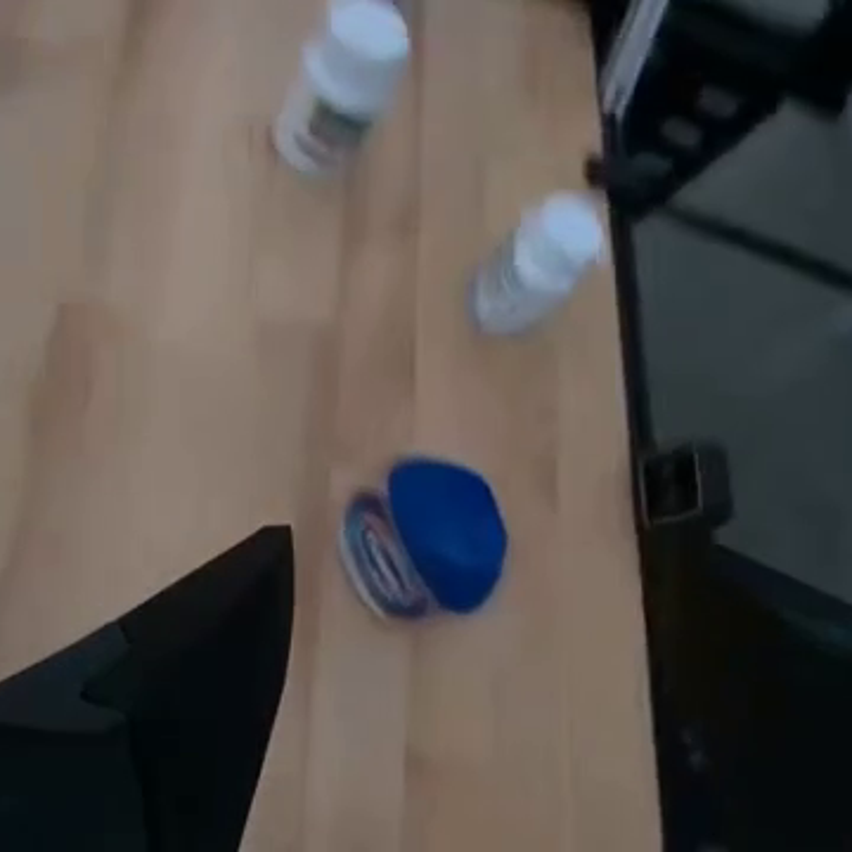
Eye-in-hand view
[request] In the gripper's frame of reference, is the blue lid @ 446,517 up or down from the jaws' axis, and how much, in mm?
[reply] Down by 85 mm
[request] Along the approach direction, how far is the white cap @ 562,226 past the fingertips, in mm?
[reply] 322 mm
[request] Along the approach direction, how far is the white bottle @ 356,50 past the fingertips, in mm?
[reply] 317 mm
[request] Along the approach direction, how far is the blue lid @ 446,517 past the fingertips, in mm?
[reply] 187 mm
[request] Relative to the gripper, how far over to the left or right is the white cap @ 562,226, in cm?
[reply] Right by 6.8 cm
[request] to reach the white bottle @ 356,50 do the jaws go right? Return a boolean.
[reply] False
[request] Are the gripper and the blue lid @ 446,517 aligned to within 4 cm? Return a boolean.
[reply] False
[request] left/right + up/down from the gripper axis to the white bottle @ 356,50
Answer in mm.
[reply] Left by 39 mm; up by 103 mm
